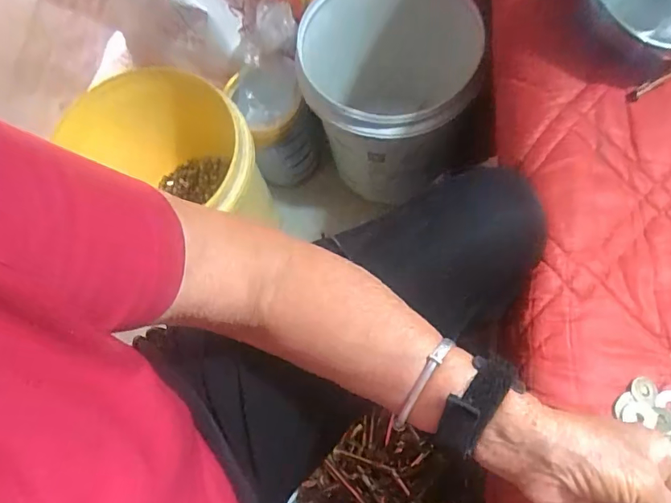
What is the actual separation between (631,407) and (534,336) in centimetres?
8.5

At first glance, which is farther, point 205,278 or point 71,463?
point 205,278

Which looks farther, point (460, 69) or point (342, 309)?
point (460, 69)

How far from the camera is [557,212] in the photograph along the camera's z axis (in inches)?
14.56

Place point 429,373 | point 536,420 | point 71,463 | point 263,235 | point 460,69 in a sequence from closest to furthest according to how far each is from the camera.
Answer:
point 71,463 → point 536,420 → point 429,373 → point 263,235 → point 460,69

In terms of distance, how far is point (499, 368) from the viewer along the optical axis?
275 millimetres

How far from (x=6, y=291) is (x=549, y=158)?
1.242 feet

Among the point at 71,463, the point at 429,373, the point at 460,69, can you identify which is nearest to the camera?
the point at 71,463

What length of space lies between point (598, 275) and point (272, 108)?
70.0cm

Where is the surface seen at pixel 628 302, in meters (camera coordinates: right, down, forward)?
(0.232, 0.040, 0.349)

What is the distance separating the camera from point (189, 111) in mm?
849

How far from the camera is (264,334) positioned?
327mm

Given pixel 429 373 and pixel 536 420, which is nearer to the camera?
pixel 536 420

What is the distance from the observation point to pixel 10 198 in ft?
0.701

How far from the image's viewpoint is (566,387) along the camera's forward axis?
13.02 inches

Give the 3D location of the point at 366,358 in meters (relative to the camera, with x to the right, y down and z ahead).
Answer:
(0.021, 0.070, 0.298)

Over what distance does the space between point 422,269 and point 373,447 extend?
0.383m

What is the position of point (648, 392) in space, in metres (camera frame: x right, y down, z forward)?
(0.234, 0.105, 0.320)

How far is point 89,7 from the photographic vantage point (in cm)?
98.3

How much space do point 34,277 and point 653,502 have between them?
0.322 meters

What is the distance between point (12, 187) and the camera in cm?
21.6

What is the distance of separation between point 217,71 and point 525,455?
2.958ft

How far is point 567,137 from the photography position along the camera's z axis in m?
0.401
